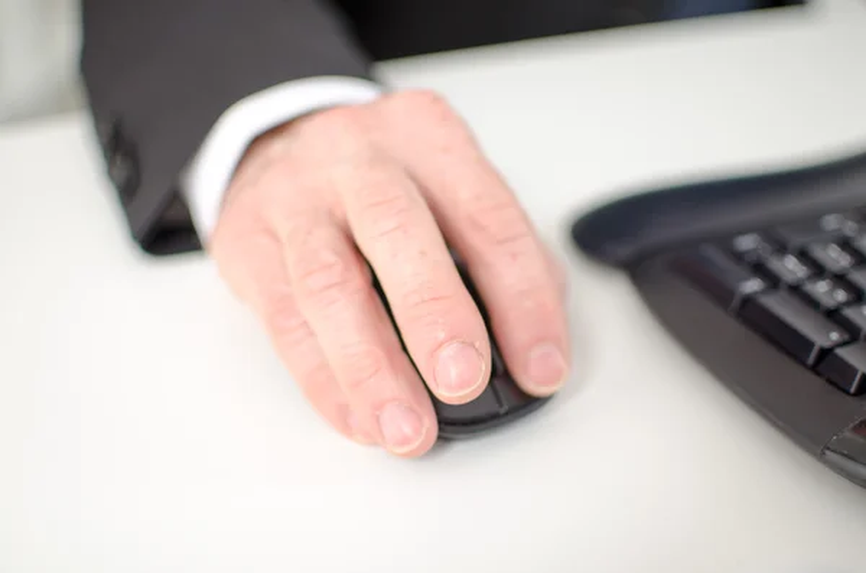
[INFO] distance from camera to the keyboard key at (793, 325): 13.9 inches
